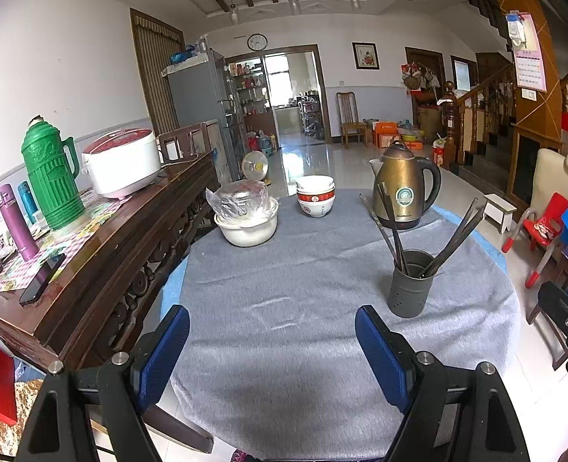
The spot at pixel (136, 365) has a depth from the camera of 6.3 centimetres.
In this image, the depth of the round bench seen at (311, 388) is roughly 30.7 centimetres.
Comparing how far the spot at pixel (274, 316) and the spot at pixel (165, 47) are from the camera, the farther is the spot at pixel (165, 47).
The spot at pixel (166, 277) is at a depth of 60.0 centimetres.
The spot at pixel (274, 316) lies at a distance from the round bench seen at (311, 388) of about 16.8 centimetres.
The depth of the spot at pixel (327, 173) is 309.2 centimetres.
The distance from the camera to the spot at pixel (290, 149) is 457.5 centimetres.
